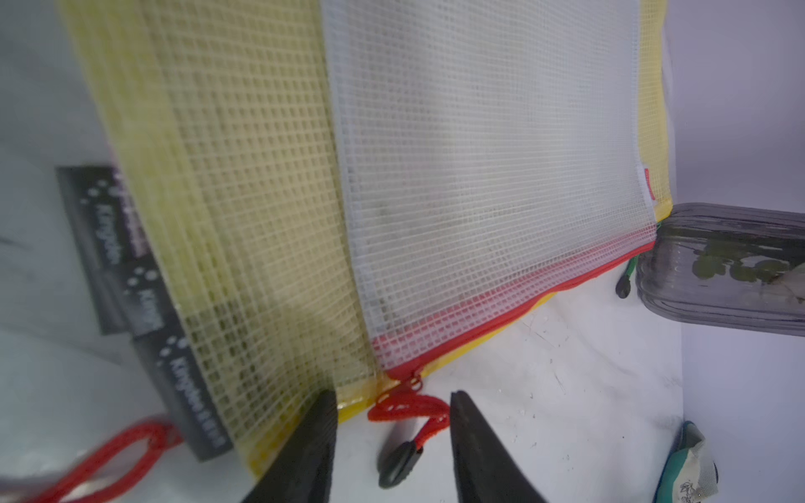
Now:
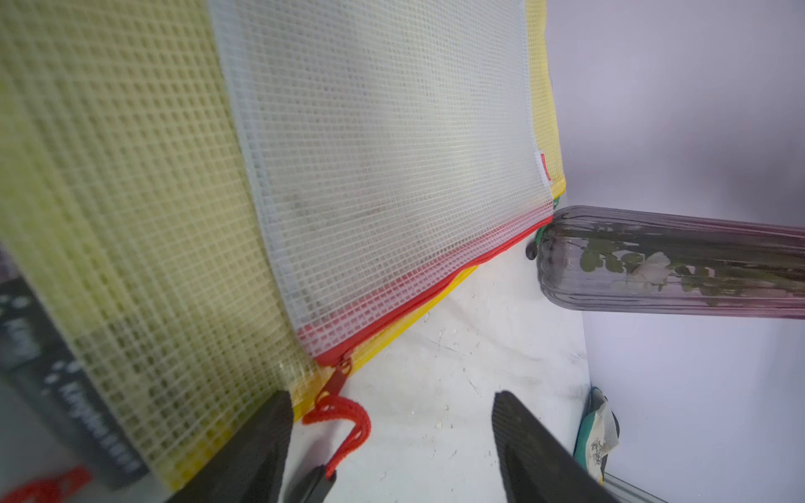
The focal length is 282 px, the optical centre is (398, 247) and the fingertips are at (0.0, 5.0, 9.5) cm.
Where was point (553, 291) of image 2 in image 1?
[653, 296]
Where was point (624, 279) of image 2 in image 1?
[757, 290]
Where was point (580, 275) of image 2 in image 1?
[691, 281]
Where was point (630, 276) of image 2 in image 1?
[767, 286]
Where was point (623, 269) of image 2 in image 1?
[756, 278]
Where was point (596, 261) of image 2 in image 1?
[717, 267]
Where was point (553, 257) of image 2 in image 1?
[657, 258]
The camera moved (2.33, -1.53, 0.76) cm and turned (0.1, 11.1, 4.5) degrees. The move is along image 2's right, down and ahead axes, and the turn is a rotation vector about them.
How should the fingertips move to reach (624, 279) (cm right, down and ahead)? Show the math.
In image 1: (757, 290)
Lens distortion: small
With the camera's turn undone = (757, 290) rotated by (-0.1, -11.1, -4.5) degrees = (643, 261)
Disparity in x = 643 - 624 = 19 px
Pixels from centre = 643 - 398 = 245 px
Depth = (focal length * move right - pixels from centre * move ahead) / disparity = (282 * 2.33 - 245 * 0.76) / 19 = (657.06 - 186.2) / 19 = 470.86 / 19 = 24.8 cm
Right of the camera: about 20.0 cm
Down from the camera: about 2.6 cm
Offset = (right, down, depth) - fingertips = (20.0, 2.6, 24.8) - (0.0, 5.0, 9.5) = (20.0, -2.4, 15.3) cm
Between the fingers? no
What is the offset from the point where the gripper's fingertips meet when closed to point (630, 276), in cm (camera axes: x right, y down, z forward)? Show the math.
In image 1: (767, 286)
Lens distortion: small
With the camera's turn undone = (767, 286) rotated by (-0.1, -11.1, -4.5) degrees = (649, 257)
Disparity in x = 649 - 630 = 19 px
Pixels from centre = 649 - 398 = 251 px
Depth = (focal length * move right - pixels from centre * move ahead) / disparity = (282 * 2.33 - 251 * 0.76) / 19 = (657.06 - 190.76) / 19 = 466.3 / 19 = 24.5 cm
Right of the camera: about 20.3 cm
Down from the camera: about 2.3 cm
Offset = (right, down, depth) - fingertips = (20.3, 2.3, 24.5) - (0.0, 5.0, 9.5) = (20.3, -2.7, 15.0) cm
Between the fingers? no
